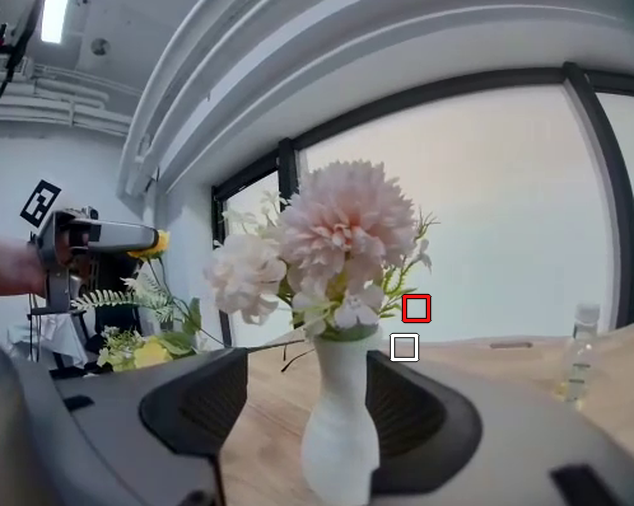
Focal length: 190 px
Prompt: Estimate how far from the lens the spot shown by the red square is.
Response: around 85.7 cm

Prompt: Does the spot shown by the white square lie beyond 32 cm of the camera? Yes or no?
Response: yes

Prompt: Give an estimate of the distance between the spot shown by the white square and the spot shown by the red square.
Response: around 38.6 cm

